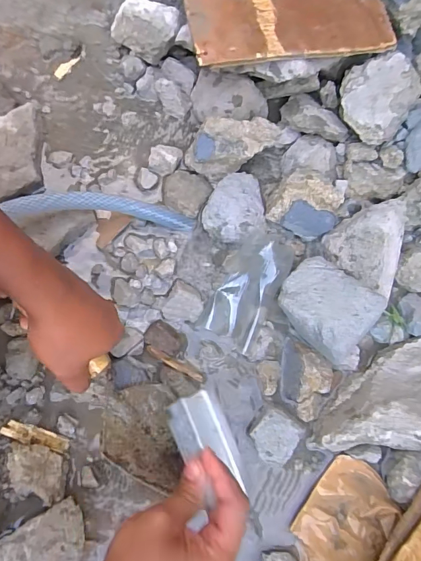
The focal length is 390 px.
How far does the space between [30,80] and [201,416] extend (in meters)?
0.478

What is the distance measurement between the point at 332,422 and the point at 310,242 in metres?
0.212

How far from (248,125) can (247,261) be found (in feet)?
0.548

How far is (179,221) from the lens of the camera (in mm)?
470

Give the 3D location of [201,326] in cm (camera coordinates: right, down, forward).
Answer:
(-1.0, 5.4, 45.1)

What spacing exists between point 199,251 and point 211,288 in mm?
52

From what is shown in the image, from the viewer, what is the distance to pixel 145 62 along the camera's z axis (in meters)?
0.500

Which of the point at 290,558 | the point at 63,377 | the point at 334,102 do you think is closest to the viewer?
the point at 63,377

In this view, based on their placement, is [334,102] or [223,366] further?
[334,102]

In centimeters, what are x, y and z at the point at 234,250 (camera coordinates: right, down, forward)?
(3.0, -3.7, 47.4)

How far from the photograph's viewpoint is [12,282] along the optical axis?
281mm

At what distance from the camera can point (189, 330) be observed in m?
0.446

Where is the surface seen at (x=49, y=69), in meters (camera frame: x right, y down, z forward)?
(-0.213, -0.280, 0.513)

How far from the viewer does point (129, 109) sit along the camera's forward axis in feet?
1.664

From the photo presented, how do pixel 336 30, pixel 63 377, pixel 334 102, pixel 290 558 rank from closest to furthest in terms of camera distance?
pixel 63 377 → pixel 290 558 → pixel 336 30 → pixel 334 102

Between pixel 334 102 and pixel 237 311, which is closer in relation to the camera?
pixel 237 311

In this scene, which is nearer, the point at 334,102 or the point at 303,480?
the point at 303,480

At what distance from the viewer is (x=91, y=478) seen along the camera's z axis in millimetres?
400

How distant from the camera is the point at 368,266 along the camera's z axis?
44.8 centimetres

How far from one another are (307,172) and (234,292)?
0.175 metres

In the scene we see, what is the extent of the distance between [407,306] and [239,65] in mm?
345

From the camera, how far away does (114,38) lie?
1.684ft

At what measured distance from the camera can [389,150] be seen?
48.8cm
